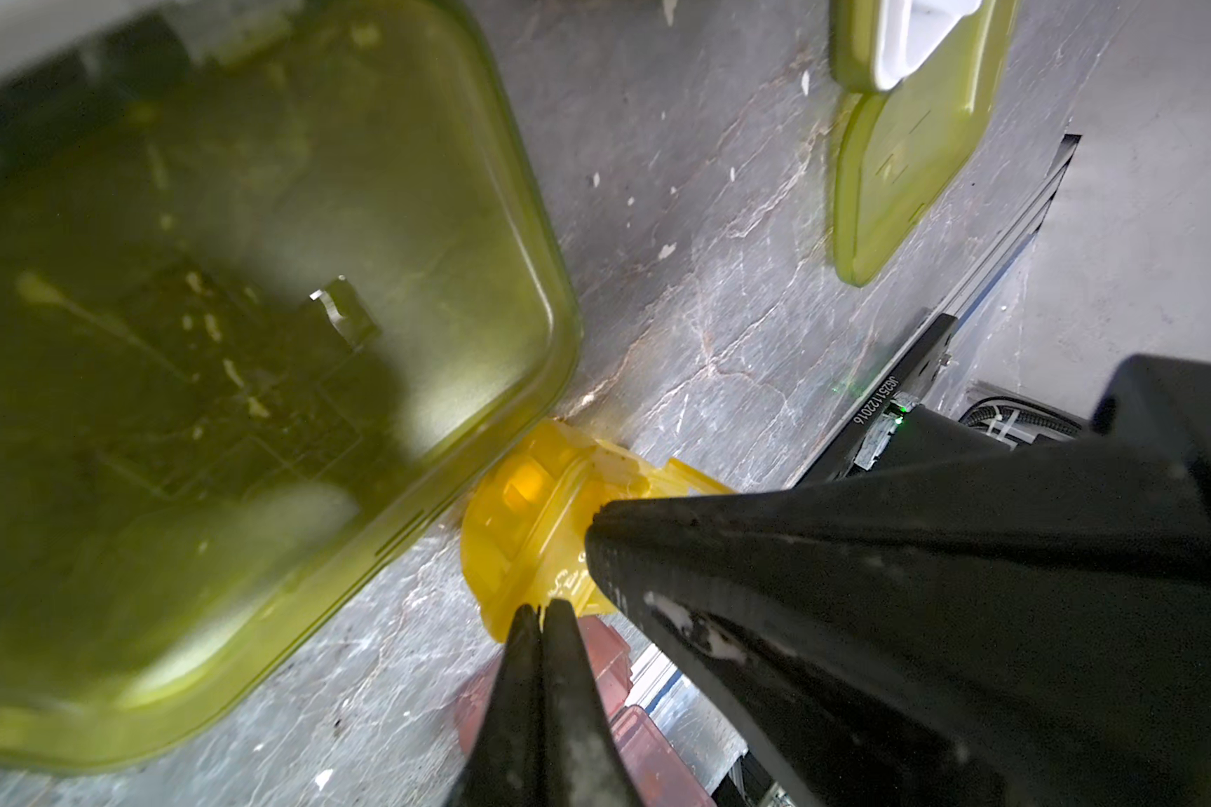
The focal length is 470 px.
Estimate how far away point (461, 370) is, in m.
0.09
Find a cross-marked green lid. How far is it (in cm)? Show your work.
Position in the image: (224, 323)
Edges: (61, 58), (274, 665)
Size in the image = √((274 − 61)² + (665 − 58)²) = 643 px
Real size ≈ 8.7 cm
Distance = focal length × real size / size in the image = 470 × 8.7 / 643 = 6.4 cm
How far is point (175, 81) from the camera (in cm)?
4.5
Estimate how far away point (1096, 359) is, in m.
0.46
